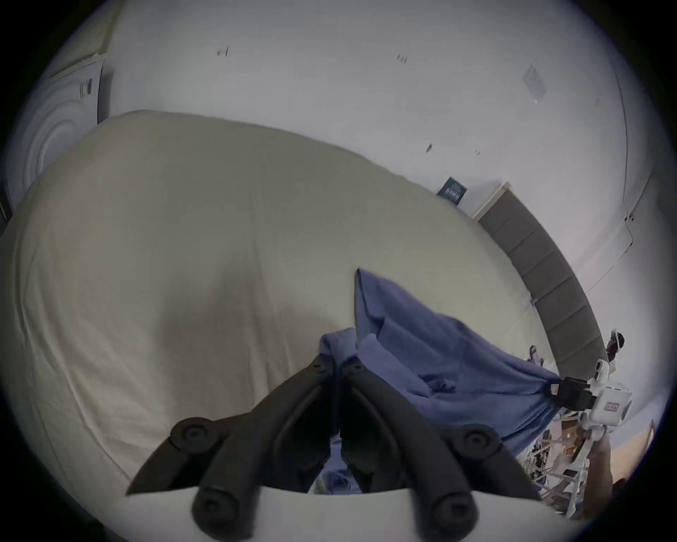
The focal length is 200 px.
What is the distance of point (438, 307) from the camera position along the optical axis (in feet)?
1.111

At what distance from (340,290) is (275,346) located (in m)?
0.116

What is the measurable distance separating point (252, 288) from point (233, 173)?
0.851 ft

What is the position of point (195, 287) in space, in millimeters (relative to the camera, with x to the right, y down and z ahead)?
(-155, 17, 180)

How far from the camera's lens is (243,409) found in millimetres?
138

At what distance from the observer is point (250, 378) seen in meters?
0.157

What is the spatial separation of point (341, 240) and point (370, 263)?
0.061 metres

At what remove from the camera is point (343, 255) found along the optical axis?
30.9cm

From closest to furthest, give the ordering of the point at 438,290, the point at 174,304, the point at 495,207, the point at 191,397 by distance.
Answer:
the point at 191,397 → the point at 174,304 → the point at 438,290 → the point at 495,207

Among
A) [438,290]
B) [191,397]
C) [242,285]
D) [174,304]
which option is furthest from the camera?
[438,290]

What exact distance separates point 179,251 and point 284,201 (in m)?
0.197

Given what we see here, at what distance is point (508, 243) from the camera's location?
32.95 inches

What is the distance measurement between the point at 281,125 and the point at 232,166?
45.7 cm

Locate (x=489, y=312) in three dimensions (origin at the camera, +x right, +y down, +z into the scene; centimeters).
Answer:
(40.6, 11.0, 43.4)

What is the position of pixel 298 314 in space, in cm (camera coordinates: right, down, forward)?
(-4.6, 4.8, 21.8)

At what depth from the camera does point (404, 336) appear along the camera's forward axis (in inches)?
9.41

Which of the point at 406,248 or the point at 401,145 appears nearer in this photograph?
the point at 406,248

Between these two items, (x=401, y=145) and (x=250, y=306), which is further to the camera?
(x=401, y=145)

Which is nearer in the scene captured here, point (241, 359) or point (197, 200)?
point (241, 359)

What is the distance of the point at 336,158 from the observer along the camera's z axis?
597 millimetres

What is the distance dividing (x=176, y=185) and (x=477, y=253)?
0.909 m

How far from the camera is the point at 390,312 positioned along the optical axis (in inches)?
10.38

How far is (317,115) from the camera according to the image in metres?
0.618
